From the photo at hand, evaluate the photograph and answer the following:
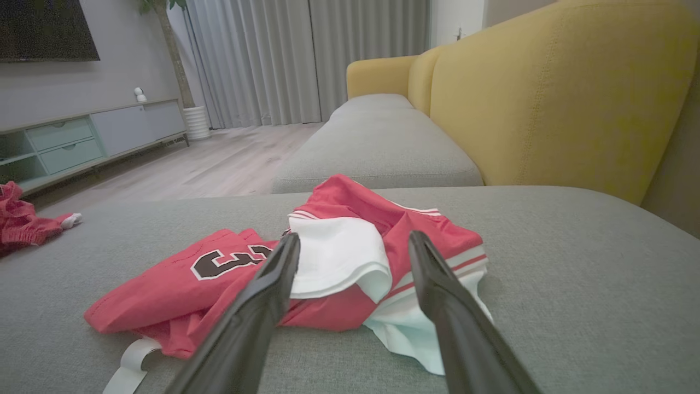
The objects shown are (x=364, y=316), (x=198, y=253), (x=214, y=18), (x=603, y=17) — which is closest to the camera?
(x=364, y=316)

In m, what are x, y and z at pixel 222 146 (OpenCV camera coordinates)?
(-1.353, -0.767, 2.850)

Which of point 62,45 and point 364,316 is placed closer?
point 364,316

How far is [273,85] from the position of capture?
3669 millimetres

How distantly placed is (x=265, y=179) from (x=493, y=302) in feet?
5.625

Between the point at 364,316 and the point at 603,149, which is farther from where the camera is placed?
the point at 603,149

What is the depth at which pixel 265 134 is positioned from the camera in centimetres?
326.7

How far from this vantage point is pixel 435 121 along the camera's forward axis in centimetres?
136.7

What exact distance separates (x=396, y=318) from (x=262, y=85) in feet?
13.642

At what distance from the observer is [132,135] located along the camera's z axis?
2243mm

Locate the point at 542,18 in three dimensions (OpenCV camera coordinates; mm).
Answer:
(373, -388, 502)

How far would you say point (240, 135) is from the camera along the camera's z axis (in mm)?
3329

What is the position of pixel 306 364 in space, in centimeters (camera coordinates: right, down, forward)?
(-3.2, 10.6, 19.6)

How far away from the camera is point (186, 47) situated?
133.36 inches

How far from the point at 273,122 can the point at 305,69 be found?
2.777 feet

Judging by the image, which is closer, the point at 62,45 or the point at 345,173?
the point at 345,173

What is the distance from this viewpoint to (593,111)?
1.611ft

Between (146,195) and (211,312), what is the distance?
6.333 ft

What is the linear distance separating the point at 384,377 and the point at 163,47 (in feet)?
13.691

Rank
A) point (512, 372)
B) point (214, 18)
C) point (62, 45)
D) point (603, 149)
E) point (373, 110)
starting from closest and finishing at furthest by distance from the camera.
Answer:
point (512, 372) < point (603, 149) < point (373, 110) < point (62, 45) < point (214, 18)

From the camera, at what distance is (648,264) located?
0.848ft

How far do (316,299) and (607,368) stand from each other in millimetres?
210

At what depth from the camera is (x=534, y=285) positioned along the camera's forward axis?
242 mm
